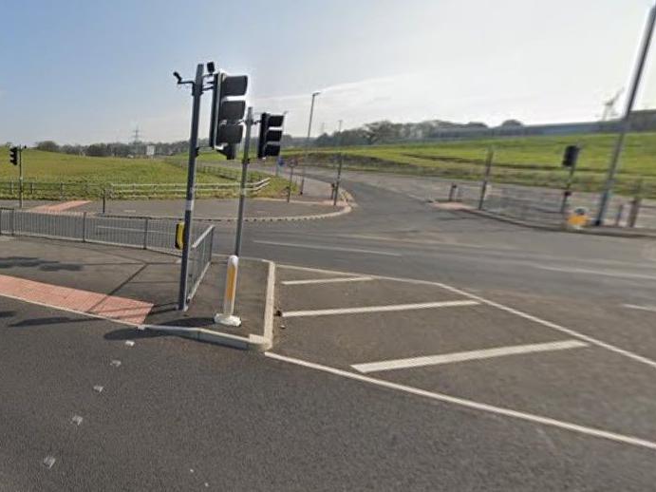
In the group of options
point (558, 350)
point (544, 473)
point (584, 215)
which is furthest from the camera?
point (584, 215)

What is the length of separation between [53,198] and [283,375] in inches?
1033

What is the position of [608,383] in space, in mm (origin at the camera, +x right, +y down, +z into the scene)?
(3686, 1805, 5149)

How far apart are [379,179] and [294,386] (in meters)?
51.4

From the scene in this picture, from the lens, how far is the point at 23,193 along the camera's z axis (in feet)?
83.6

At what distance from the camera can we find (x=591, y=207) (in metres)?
30.7

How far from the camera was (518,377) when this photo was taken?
5225 mm

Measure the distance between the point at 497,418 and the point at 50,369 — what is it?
5216 millimetres

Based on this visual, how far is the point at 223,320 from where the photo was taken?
6.07 meters

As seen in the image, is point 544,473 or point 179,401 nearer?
point 544,473

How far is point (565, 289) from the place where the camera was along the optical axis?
9.64 meters

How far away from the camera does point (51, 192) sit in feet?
86.4

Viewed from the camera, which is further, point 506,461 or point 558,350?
point 558,350

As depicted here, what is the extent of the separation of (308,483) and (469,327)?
178 inches

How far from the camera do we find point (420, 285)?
9.32 metres

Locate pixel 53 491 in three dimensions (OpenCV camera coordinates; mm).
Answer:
(-2084, 1864, 2995)

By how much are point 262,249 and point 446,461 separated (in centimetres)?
1000

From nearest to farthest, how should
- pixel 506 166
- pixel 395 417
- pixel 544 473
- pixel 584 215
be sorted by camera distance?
pixel 544 473 → pixel 395 417 → pixel 584 215 → pixel 506 166

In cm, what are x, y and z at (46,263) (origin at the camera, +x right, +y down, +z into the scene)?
(-637, 40, 892)

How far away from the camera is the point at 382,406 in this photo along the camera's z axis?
440 cm

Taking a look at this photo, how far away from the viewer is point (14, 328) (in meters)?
5.77

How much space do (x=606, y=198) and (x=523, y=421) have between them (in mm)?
19877

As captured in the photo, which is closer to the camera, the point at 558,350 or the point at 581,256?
the point at 558,350
